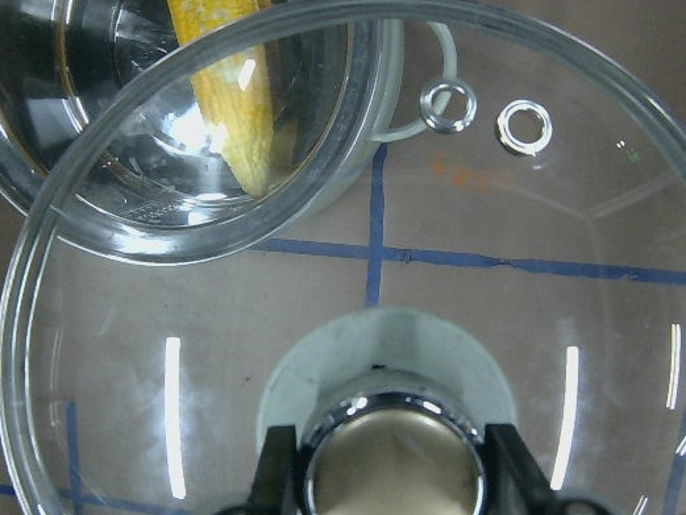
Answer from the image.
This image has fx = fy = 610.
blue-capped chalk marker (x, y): not visible
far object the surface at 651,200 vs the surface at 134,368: the surface at 134,368
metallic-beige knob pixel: 395,482
